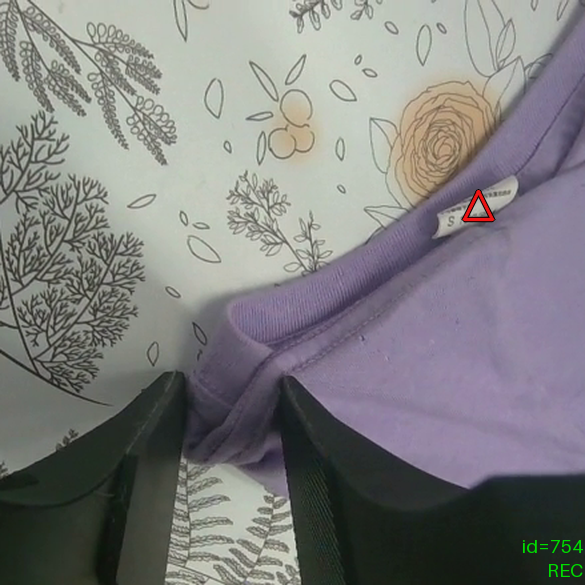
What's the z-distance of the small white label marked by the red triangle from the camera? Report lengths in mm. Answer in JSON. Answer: {"value_mm": 153}
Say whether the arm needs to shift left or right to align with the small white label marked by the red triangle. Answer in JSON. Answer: {"value": "right"}
